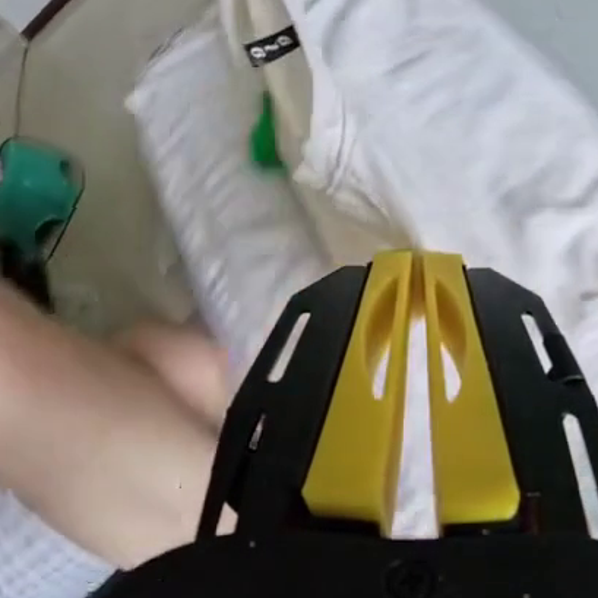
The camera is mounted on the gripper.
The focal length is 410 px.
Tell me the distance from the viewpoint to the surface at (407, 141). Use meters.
0.385 m
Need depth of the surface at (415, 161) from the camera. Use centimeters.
37.7 cm
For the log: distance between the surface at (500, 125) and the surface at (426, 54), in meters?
0.126 m
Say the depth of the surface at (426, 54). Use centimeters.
39.4 cm
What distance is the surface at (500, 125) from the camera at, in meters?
0.347 m
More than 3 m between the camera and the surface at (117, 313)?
no
